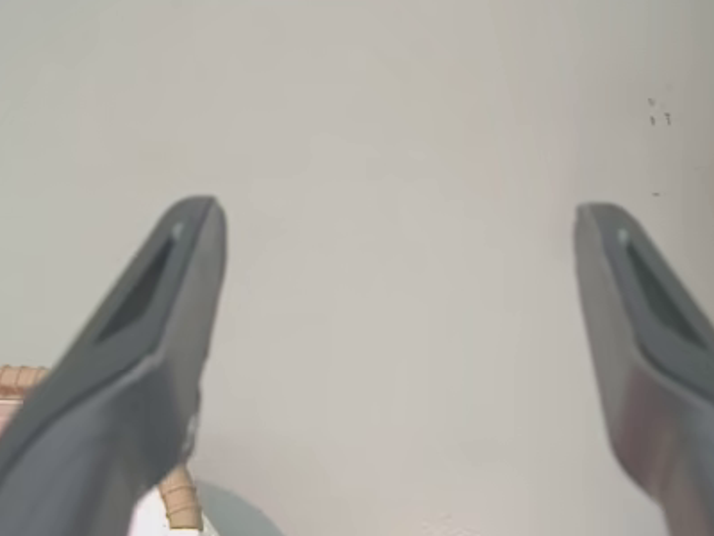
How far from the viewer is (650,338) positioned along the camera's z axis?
85mm

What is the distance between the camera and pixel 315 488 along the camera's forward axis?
16.98 inches

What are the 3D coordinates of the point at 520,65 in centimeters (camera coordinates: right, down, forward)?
(10.0, -12.3, 52.1)

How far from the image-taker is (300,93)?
537mm

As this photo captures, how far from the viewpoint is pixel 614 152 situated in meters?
0.484

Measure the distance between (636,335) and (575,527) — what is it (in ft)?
1.132

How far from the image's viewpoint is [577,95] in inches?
19.83

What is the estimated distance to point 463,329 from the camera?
1.490 feet

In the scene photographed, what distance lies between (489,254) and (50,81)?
1.034 feet

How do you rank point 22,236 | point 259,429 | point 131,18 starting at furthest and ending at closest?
point 131,18, point 22,236, point 259,429

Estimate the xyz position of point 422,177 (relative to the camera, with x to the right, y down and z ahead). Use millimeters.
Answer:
(37, -52, 496)

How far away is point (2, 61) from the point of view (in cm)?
58.8

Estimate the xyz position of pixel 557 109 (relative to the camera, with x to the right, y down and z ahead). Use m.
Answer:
(0.118, -0.092, 0.503)

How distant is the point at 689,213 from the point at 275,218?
0.225 metres

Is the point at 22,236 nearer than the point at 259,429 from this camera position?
No

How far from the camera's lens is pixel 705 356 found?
0.273ft

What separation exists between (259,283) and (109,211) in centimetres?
10.8

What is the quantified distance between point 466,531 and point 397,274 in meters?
0.132

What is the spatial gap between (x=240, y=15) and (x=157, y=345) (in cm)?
52.2

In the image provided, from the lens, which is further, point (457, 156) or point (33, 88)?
point (33, 88)

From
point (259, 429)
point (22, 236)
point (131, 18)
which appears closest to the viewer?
point (259, 429)

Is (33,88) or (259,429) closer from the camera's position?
(259,429)

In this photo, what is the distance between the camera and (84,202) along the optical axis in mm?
526
